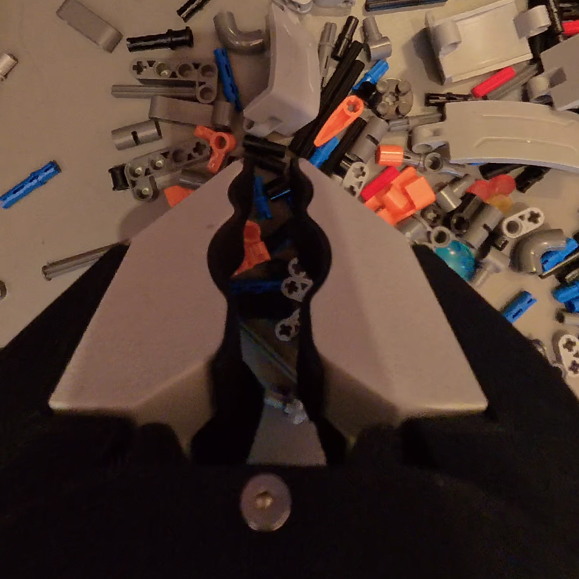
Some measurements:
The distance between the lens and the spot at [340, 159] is 15 centimetres.
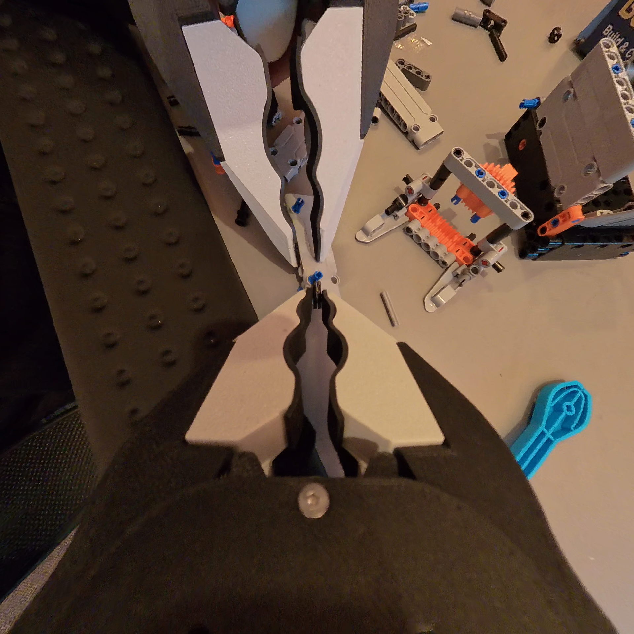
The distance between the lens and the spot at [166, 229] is 16 centimetres.
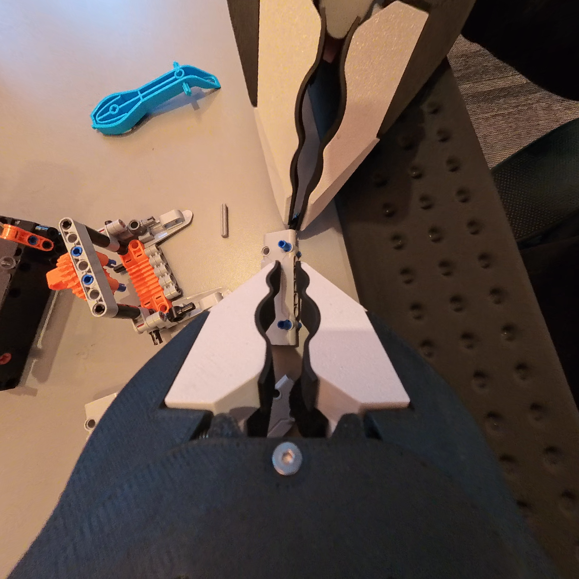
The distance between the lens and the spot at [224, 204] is 17 centimetres.
